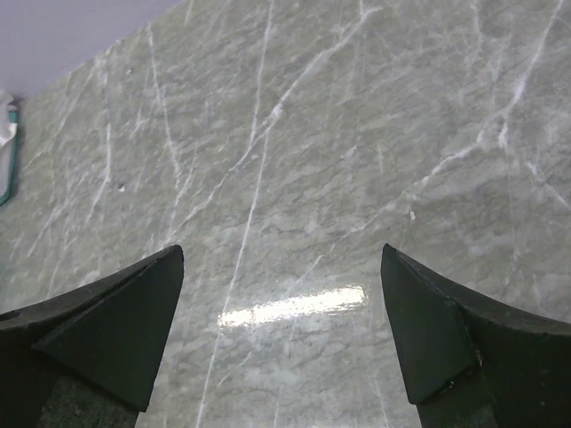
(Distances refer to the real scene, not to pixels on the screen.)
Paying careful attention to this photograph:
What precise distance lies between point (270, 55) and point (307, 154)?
0.147 m

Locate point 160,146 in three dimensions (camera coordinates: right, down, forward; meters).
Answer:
(-0.169, -0.084, 0.447)

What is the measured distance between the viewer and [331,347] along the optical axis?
0.279 m

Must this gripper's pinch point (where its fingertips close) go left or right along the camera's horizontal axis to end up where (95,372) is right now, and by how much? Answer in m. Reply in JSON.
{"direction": "left", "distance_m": 0.043}

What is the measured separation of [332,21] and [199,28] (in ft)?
0.681

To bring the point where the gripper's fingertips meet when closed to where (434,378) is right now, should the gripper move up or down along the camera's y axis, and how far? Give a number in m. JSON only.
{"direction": "down", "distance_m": 0.025}

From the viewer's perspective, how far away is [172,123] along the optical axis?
1.473 feet

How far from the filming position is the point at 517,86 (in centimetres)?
27.6

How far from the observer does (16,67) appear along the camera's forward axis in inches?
23.96

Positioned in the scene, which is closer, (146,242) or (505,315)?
(505,315)

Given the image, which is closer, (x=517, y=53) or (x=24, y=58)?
(x=517, y=53)

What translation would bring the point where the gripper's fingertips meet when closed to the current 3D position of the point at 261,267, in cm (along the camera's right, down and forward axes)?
(-2.3, 3.3, 18.0)

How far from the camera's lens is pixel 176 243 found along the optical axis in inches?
15.17

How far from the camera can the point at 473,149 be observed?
27.6 centimetres

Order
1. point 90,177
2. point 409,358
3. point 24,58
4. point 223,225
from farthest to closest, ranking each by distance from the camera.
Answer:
1. point 24,58
2. point 90,177
3. point 223,225
4. point 409,358

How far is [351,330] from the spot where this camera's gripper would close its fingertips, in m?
0.157

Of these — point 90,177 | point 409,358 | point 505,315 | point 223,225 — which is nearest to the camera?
point 505,315

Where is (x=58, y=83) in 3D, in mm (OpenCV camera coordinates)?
(-421, -232, 625)

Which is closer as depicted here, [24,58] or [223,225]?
[223,225]

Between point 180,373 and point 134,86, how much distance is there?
0.405 metres

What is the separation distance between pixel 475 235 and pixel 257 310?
19.1 cm

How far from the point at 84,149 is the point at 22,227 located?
0.516 feet

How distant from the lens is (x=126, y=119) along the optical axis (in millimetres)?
498

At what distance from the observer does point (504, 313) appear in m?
0.079

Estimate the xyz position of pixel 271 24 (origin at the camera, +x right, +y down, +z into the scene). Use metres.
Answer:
(-0.025, -0.228, 0.422)

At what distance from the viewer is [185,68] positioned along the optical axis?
1.552 ft

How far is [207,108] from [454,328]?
1.332 feet
